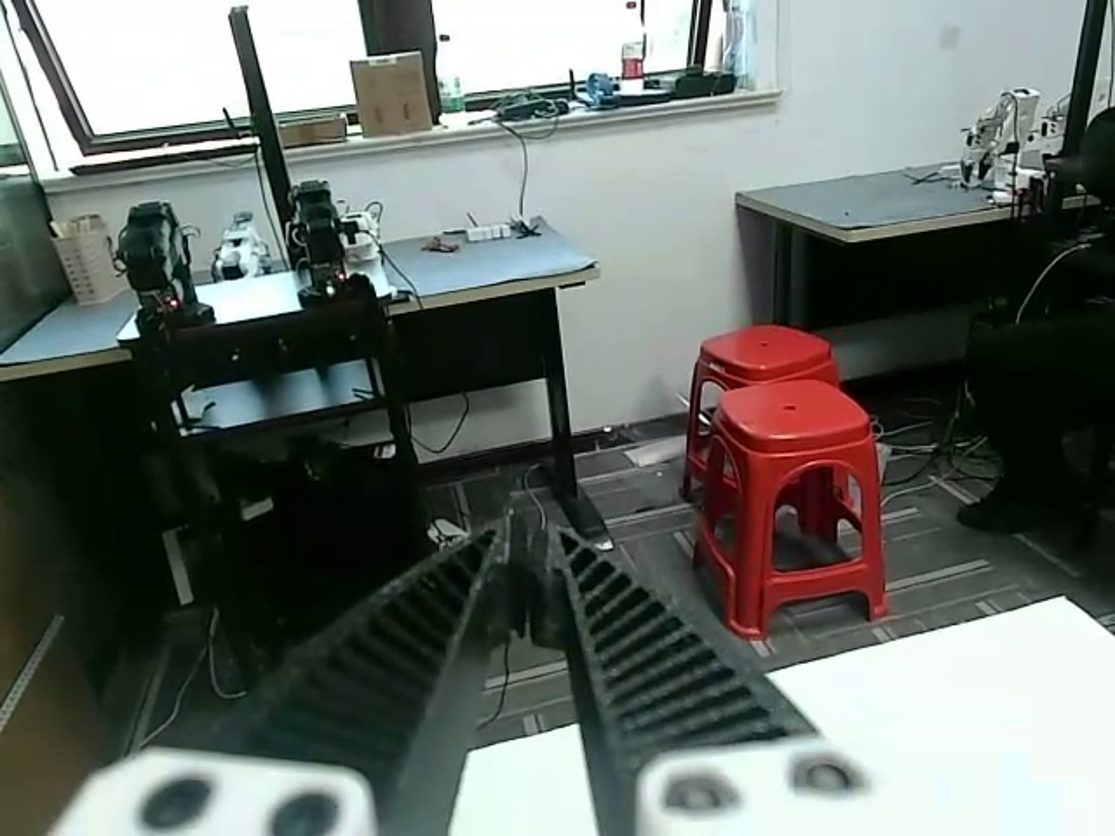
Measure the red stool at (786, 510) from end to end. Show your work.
Real size: about 46.0 cm
Edges: (778, 383), (792, 599)
Size in pixels = sqrt((792 - 778)^2 + (599 - 383)^2) = 216 px
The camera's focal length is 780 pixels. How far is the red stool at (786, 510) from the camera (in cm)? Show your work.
Distance = focal length * real size / size in pixels = 780 * 46.0 / 216 = 166.1 cm
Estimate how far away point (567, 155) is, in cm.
208.0
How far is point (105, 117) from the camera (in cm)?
193.0
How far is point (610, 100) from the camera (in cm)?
207.9
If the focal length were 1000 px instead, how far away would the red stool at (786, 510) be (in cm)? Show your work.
Distance = focal length * real size / size in pixels = 1000 * 46.0 / 216 = 213.0 cm
